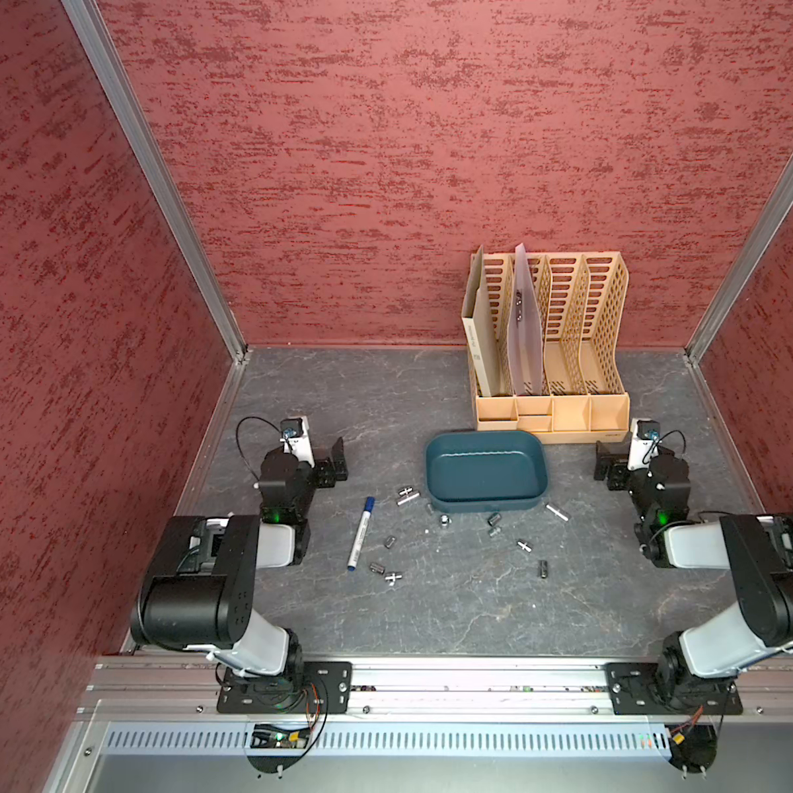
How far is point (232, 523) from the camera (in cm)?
51.1
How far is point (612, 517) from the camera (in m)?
0.953
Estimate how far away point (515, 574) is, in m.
0.870
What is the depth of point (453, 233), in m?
1.011
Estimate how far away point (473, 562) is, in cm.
88.9
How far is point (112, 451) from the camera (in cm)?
80.3
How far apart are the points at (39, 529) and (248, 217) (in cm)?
66.0
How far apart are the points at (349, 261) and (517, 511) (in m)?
0.646
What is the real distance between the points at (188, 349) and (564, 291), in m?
0.854
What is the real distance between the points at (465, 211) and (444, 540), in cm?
65.4
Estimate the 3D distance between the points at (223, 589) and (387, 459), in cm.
57.3
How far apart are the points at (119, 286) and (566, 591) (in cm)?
94.8
